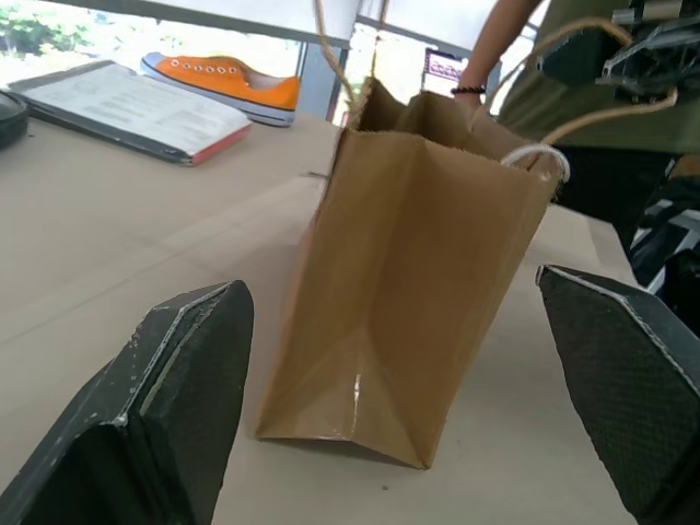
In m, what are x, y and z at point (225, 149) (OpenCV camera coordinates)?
(-0.153, -0.141, 0.532)

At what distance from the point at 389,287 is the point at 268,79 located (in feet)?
2.017

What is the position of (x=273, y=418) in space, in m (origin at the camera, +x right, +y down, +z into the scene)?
(-0.034, 0.070, 0.193)

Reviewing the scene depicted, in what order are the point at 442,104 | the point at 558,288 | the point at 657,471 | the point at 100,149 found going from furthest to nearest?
the point at 100,149
the point at 442,104
the point at 558,288
the point at 657,471

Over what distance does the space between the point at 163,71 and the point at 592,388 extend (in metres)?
0.742

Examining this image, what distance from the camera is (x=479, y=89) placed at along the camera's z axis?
0.856m

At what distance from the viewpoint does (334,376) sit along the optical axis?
194 millimetres

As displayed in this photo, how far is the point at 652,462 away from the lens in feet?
0.208

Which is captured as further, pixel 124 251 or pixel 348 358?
pixel 124 251

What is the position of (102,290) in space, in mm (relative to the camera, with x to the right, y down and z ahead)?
(-152, 17, 264)

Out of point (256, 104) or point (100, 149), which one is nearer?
point (100, 149)

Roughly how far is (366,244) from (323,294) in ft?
0.090

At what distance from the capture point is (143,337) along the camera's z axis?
0.068m

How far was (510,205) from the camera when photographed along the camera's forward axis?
152 millimetres

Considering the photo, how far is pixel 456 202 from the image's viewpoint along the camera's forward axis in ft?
0.531

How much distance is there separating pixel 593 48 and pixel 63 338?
0.320 meters

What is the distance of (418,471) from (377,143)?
0.151 m

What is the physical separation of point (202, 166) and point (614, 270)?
0.494 m

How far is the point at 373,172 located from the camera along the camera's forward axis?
0.162 meters

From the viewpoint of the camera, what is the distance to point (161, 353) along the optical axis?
64mm

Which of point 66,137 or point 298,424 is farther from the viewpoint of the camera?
point 66,137

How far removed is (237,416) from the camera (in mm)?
88

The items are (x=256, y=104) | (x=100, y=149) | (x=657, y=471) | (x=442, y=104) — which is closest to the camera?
(x=657, y=471)
